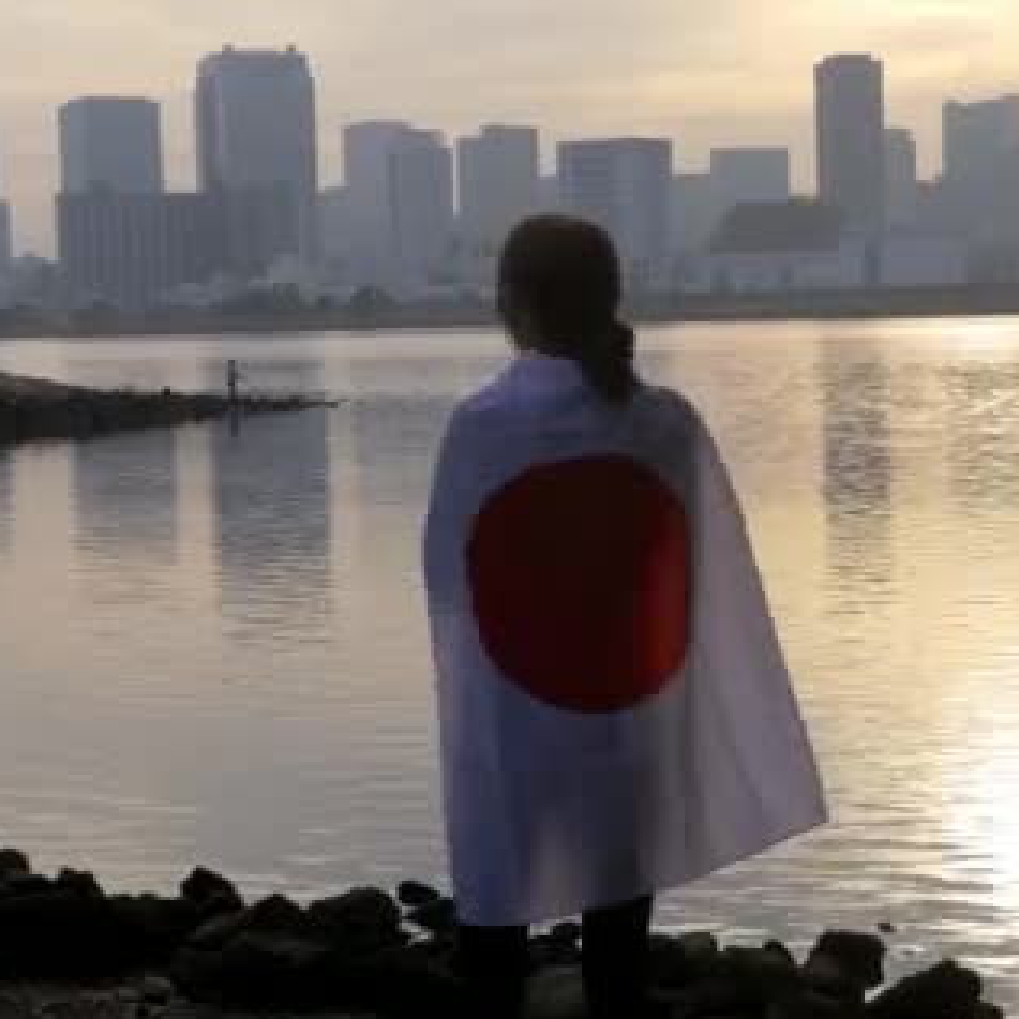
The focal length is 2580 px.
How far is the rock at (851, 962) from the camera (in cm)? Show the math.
Edge pixels: (806, 962), (884, 962)
True size ~ 27.7 cm
Size in pixels = 884 - 806 = 78 px
Distance from the camera = focal length * true size / size in pixels = 2580 * 27.7 / 78 = 916.2 cm
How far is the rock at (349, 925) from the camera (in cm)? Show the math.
Edge pixels: (306, 919), (401, 919)
True size ~ 34.4 cm
Size in pixels = 401 - 306 = 95 px
Distance from the camera = focal length * true size / size in pixels = 2580 * 34.4 / 95 = 934.2 cm
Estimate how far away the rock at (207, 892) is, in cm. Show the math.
Edge pixels: (191, 869), (238, 910)
True size ~ 23.9 cm
Size in pixels = sqrt((238 - 191)**2 + (910 - 869)**2) = 62 px
Distance from the camera = focal length * true size / size in pixels = 2580 * 23.9 / 62 = 994.5 cm
